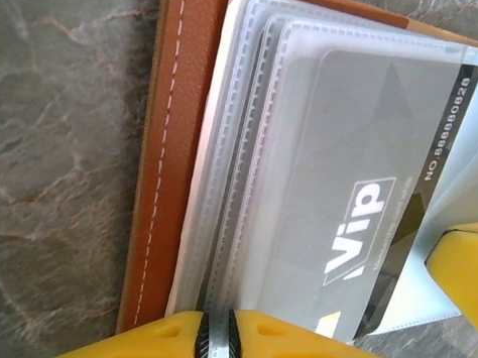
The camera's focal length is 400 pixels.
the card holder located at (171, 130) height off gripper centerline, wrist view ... up: 4.9 cm
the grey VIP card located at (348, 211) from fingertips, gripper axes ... right: 3.2 cm / up: 2.3 cm / forward: 1.6 cm
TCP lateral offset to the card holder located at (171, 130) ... left: 0.8 cm
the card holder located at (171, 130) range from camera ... 7.0 cm
